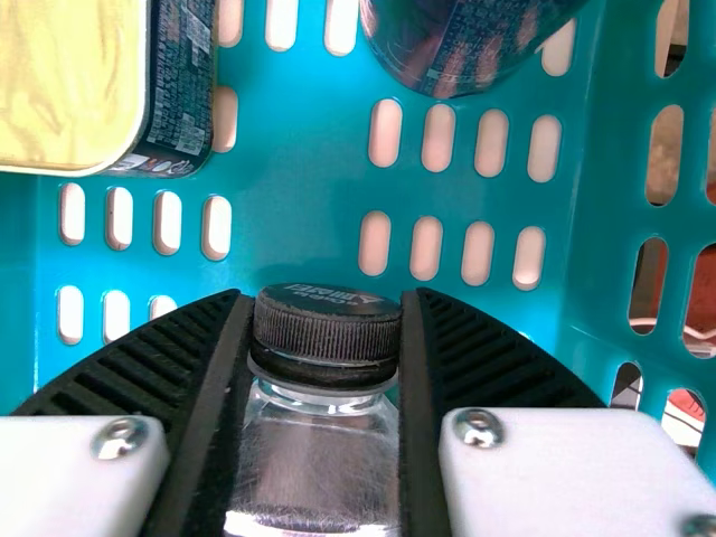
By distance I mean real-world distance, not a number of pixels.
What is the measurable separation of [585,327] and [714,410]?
48mm

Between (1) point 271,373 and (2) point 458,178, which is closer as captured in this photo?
(1) point 271,373

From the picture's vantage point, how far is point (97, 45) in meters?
0.100

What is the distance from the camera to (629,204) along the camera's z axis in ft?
0.406

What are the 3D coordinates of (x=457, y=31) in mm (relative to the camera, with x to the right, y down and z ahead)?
(21, -49, 92)

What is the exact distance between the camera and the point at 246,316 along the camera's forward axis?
112 millimetres

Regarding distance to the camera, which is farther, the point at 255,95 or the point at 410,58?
the point at 255,95

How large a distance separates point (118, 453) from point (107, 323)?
4.50 inches

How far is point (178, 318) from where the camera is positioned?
0.353ft

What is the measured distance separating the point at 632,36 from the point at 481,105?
0.046 meters

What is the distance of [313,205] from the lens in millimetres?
153

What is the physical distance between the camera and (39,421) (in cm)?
6.8

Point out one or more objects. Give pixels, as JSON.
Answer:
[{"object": "coffee bottle", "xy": [318, 446]}]

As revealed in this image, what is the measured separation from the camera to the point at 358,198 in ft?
0.500

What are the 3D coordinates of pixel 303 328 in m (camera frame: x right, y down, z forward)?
(-0.013, 0.016, 0.107)

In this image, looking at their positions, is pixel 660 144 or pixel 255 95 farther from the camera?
pixel 255 95

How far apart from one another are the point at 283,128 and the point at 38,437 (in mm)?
114

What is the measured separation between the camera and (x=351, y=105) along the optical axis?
0.488 ft
